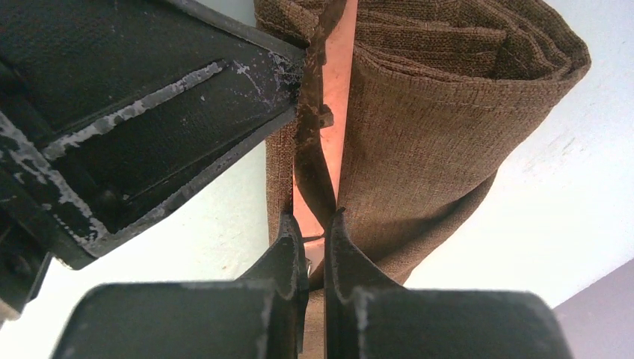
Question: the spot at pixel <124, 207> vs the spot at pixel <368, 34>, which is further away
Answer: The spot at pixel <368, 34>.

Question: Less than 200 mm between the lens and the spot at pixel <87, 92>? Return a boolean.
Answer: True

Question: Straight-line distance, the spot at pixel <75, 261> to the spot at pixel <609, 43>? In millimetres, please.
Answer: ~215 mm.

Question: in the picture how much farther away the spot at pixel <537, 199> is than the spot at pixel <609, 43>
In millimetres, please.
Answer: ~61 mm.

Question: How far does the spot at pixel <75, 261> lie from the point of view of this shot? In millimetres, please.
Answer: ~67 mm.

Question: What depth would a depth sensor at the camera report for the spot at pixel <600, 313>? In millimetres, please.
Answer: ~327 mm.

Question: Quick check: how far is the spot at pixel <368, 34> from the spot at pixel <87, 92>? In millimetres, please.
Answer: ~95 mm.

